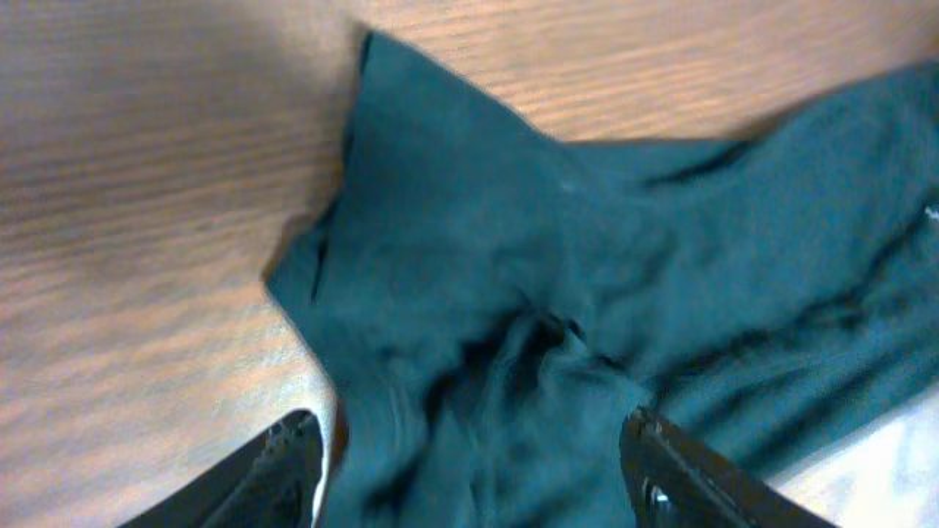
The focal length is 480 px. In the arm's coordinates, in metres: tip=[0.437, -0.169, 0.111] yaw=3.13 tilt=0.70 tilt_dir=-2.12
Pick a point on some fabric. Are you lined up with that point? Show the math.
Fabric: at (536, 283)
Going straight down, the gripper lands at: (363, 376)
Gap right in the image ~ 0.078 m
Gap up in the image ~ 0.042 m
Image right, in the arm's axes = (cos(yaw), sin(yaw)) = (cos(3.13), sin(3.13)) = (-1.000, 0.012)
Image up, in the arm's axes = (-sin(yaw), cos(yaw)) = (-0.012, -1.000)
Move = gap right * image right + gap up * image up = 0.078 * (-1.000, 0.012) + 0.042 * (-0.012, -1.000) = (-0.079, -0.041) m
New position = tip + move = (0.437, -0.169) + (-0.079, -0.041) = (0.358, -0.210) m
Length of the move = sqrt((-0.079)**2 + (-0.041)**2) = 0.089 m
Lined up (within 0.02 m)? 0.089 >= 0.02, so no
